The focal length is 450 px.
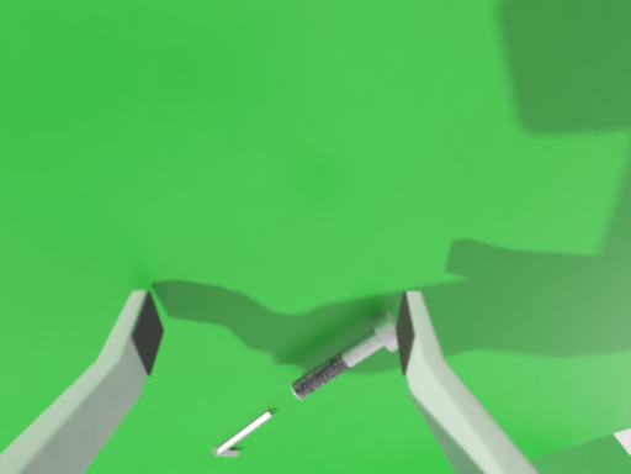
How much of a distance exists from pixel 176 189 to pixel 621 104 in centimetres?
13.9

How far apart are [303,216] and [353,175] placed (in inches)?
0.72

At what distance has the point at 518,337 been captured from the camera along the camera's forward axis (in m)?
0.256

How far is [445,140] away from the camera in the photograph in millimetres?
128

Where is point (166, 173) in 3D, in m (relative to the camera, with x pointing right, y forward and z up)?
(-0.034, 0.104, 0.015)

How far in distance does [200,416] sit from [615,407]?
1.735 feet

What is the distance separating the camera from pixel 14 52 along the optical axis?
0.255 feet

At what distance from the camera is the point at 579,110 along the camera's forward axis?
5.47 inches

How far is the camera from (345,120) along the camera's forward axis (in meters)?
0.111

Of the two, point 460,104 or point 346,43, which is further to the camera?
point 460,104

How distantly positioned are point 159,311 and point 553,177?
0.459 ft

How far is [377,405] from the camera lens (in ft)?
0.831

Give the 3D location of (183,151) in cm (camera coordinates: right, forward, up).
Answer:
(-3.0, 10.2, 1.9)

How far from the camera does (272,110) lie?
103 mm

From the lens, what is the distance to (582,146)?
152 mm

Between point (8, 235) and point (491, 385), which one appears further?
point (491, 385)

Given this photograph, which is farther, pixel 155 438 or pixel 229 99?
pixel 155 438
